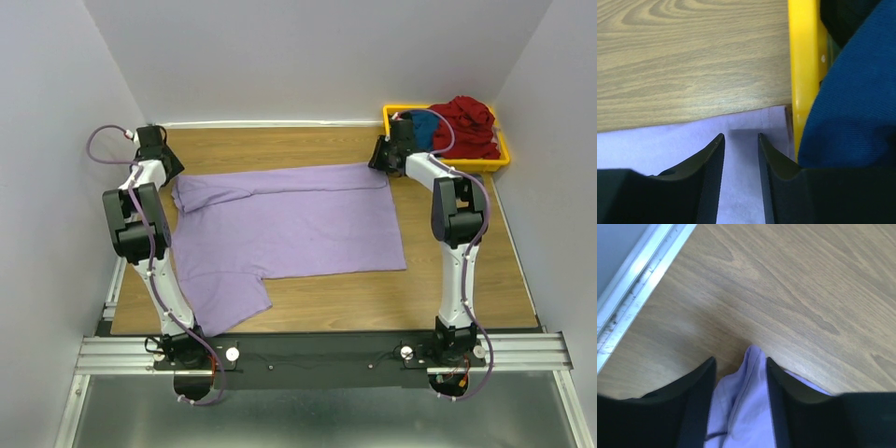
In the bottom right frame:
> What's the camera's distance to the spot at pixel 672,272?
0.161 m
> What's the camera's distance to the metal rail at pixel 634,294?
0.167 m
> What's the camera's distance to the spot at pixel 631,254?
0.167 m
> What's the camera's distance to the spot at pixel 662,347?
0.168 m
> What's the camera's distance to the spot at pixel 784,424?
0.061 m
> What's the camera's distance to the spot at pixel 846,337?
0.200 m
